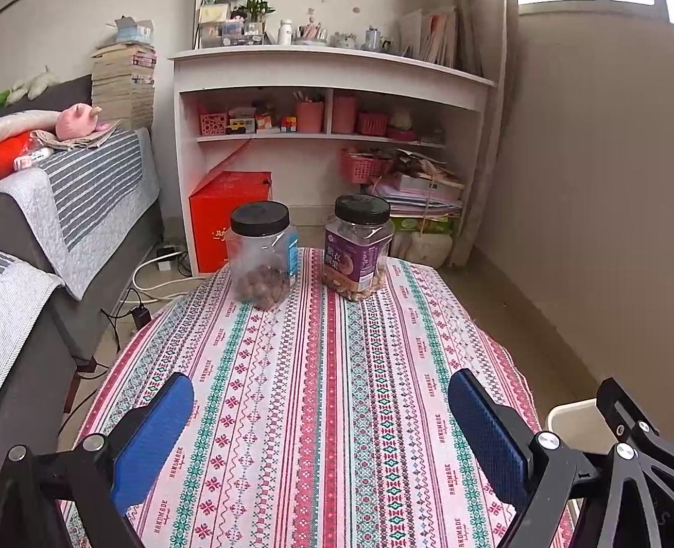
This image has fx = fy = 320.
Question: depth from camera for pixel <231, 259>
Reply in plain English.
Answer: It's roughly 19.2 in from the lens.

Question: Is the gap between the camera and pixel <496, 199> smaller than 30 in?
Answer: no

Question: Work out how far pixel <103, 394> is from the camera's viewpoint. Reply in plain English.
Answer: I'd estimate 12.6 in.

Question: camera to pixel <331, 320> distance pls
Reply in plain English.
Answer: 20.1 in or so.

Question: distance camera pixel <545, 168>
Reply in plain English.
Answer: Maybe 32.0 in.

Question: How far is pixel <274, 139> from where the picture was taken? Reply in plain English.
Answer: About 47.8 in.

